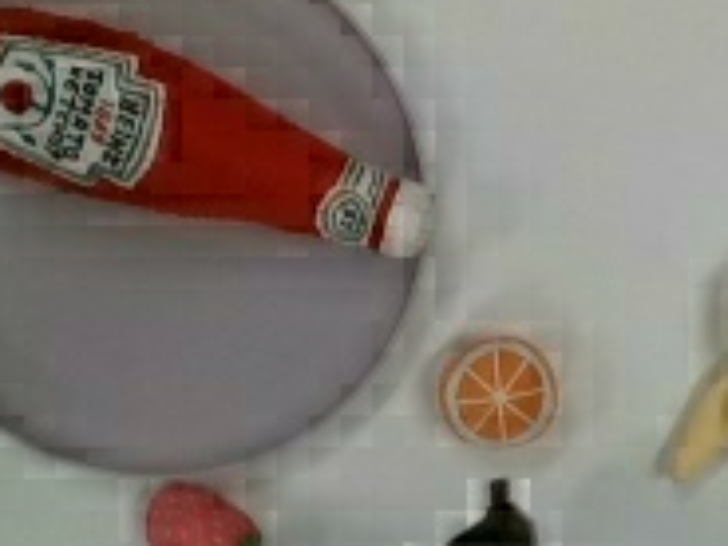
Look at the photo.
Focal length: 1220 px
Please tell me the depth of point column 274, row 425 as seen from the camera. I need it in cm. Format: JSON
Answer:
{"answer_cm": 57}
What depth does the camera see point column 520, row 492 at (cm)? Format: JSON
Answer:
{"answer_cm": 55}
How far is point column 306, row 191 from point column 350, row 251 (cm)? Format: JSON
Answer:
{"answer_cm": 5}
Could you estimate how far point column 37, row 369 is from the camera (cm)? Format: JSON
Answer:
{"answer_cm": 58}
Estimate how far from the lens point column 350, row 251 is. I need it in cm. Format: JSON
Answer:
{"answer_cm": 57}
